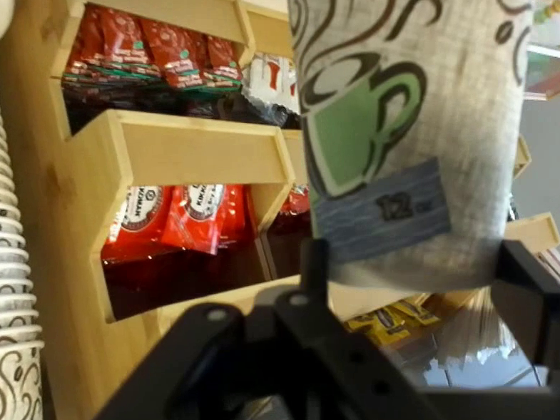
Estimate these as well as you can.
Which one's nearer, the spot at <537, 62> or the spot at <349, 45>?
spot at <349, 45>
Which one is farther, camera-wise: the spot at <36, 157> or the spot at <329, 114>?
spot at <36, 157>
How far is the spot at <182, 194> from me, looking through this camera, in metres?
0.386
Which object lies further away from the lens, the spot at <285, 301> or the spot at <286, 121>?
spot at <286, 121>
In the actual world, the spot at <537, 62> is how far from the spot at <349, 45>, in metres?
0.538
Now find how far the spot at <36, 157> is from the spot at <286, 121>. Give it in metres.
0.229
